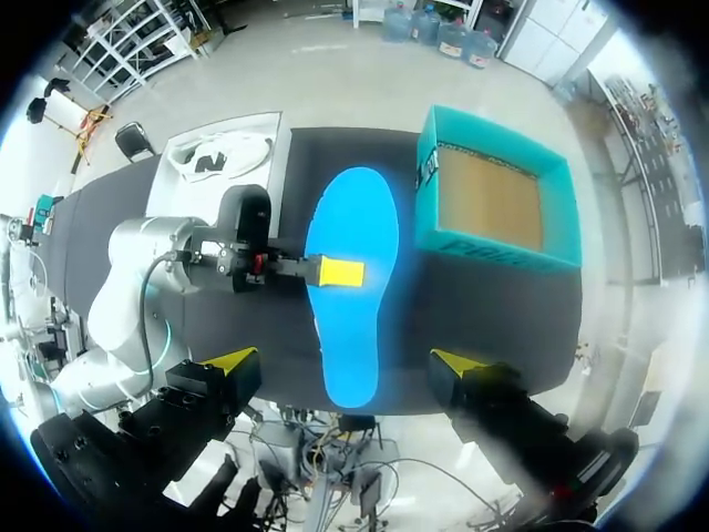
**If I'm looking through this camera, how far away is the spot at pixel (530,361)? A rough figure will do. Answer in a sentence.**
That's 46 cm.

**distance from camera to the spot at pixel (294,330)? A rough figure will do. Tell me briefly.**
Approximately 50 cm.

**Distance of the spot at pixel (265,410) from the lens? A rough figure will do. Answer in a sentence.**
It's 112 cm away.

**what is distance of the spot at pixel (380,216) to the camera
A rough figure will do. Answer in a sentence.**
I'd say 22 cm.

